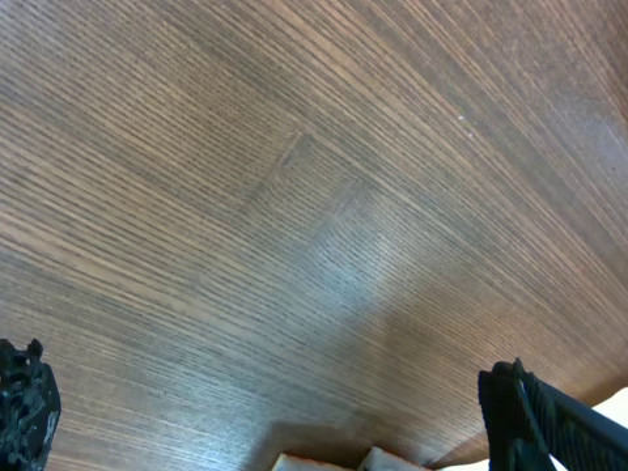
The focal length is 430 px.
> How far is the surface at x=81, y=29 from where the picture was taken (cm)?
~13.1 centimeters
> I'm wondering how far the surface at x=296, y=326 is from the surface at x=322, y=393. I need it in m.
~0.048 meters
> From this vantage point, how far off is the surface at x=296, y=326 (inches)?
~8.1 inches
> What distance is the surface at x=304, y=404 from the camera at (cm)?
~22.8 centimeters
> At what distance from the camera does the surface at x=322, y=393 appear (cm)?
~22.9 centimeters
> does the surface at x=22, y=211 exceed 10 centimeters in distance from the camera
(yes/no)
Yes
